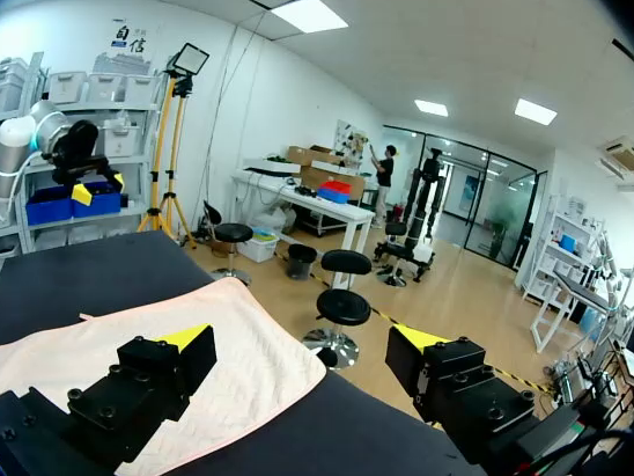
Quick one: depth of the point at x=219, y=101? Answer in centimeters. ~199 cm
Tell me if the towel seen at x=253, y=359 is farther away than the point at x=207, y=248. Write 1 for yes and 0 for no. 0
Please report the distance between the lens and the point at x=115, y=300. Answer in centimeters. ~40 cm
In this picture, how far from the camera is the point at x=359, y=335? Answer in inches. ~62 in
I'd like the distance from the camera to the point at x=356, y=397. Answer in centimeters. ~35 cm
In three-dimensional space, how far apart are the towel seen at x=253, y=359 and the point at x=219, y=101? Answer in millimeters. ~2391 mm
